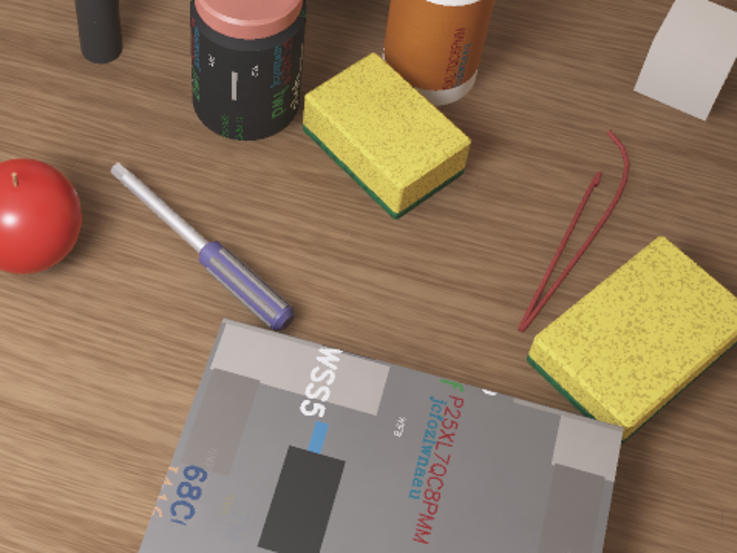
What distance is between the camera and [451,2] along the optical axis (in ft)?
2.567

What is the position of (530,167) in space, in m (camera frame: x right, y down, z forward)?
(0.098, -0.066, 0.843)

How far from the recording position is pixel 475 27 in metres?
0.809

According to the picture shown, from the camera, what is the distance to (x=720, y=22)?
85.4cm

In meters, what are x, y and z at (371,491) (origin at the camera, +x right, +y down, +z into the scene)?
(0.001, 0.108, 0.695)

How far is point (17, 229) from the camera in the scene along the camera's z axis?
72.6 cm

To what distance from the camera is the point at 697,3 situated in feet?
2.823

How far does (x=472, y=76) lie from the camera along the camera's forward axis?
2.810ft

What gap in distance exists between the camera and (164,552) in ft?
2.190

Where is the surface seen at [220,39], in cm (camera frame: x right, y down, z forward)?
(-8.2, -13.1, 75.8)

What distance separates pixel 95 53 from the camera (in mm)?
847

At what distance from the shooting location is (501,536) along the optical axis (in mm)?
689
